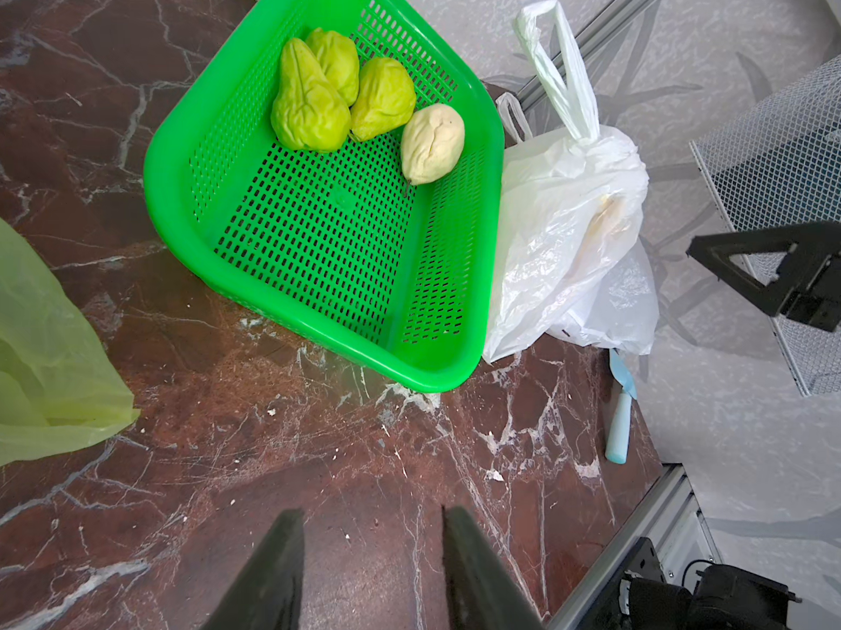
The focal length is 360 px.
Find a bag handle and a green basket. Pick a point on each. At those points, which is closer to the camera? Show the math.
Bag handle: at (572, 95), depth ≈ 31.4 cm
Green basket: at (360, 257), depth ≈ 38.1 cm
Comparison: 31.4 < 38.1
Closer: bag handle
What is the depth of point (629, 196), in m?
0.375
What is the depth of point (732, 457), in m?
0.606
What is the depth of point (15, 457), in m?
0.164
